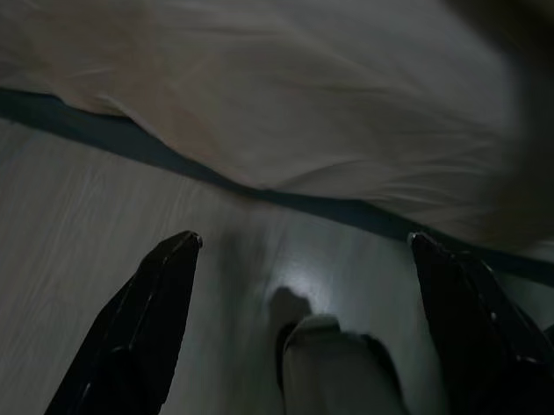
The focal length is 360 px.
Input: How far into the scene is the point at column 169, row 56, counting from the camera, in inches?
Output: Maybe 10.9 in.
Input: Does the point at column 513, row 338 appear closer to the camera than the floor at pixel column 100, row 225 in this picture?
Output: yes
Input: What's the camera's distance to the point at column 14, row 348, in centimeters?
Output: Roughly 59.7 cm from the viewpoint.
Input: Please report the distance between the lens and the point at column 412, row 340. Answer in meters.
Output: It's 0.590 m away.
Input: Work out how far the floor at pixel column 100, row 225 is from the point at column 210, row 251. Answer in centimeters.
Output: Approximately 20.7 cm.
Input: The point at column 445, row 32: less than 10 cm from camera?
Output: no
